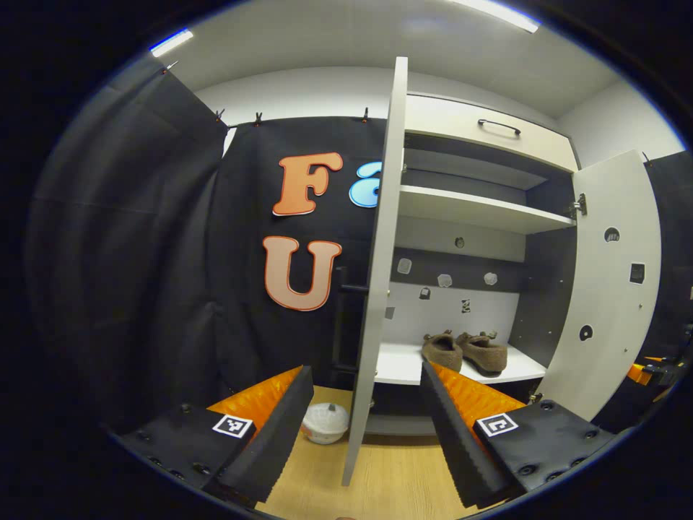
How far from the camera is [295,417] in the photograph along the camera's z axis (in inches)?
3.84

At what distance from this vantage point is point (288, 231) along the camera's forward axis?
0.931m

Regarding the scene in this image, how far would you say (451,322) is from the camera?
670 millimetres

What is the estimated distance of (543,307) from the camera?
1.669 ft

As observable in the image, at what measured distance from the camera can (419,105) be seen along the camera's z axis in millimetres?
426

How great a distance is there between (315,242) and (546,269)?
84.2cm

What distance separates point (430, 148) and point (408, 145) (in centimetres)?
6.1

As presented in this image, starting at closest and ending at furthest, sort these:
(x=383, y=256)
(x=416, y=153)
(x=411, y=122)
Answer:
(x=383, y=256), (x=411, y=122), (x=416, y=153)

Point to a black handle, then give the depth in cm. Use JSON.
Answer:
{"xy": [499, 126], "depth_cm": 39.8}

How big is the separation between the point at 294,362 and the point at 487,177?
1.134 metres

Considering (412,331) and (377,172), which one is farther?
(377,172)

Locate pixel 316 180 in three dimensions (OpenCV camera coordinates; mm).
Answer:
(-134, -387, 942)

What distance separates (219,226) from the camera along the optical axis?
907mm

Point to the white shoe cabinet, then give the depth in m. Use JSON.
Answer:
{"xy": [475, 209], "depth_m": 0.485}

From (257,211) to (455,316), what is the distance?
92.2 cm

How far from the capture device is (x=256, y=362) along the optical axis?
0.953 metres

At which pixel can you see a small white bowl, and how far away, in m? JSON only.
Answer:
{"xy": [325, 422], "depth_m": 0.477}

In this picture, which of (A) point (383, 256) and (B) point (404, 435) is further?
(B) point (404, 435)

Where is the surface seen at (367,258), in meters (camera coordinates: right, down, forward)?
(0.082, -0.008, 0.888)

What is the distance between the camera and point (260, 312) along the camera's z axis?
940mm
